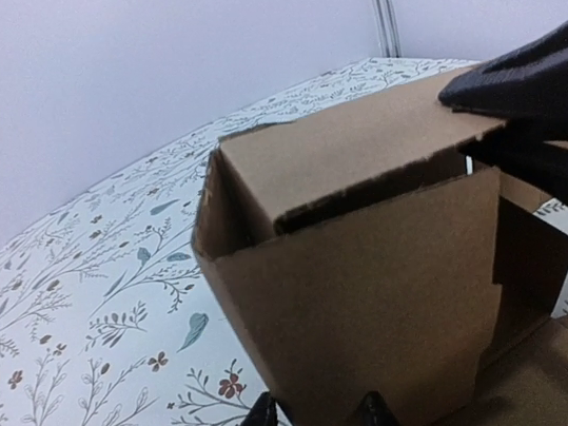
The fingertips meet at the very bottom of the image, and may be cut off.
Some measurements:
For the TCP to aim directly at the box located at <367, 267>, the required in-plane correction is 0.9 centimetres to the right and 5.0 centimetres up.
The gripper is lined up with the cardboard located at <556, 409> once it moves 8.9 centimetres to the right and 2.1 centimetres down.
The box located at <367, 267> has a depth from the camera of 6.9 centimetres.
